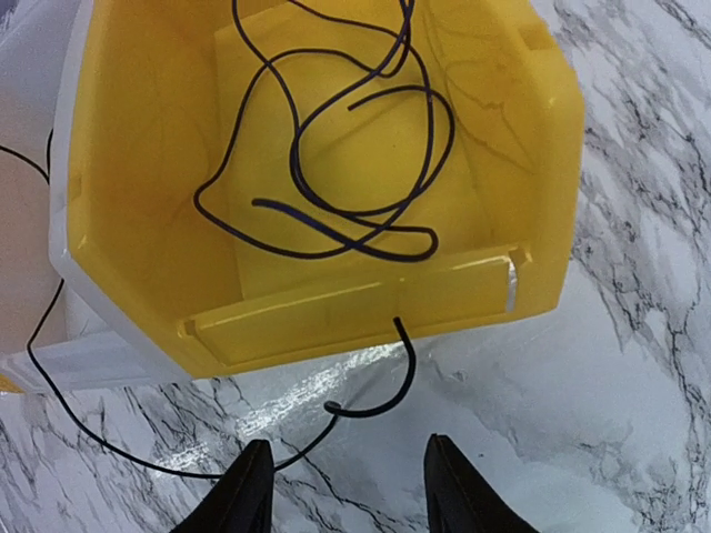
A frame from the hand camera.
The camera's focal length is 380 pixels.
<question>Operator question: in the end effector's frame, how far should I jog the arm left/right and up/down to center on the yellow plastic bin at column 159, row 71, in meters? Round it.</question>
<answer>It's 0.07 m to the left and 0.10 m up.</answer>
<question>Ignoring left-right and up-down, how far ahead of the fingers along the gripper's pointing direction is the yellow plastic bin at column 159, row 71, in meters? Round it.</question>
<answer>0.08 m or so.</answer>
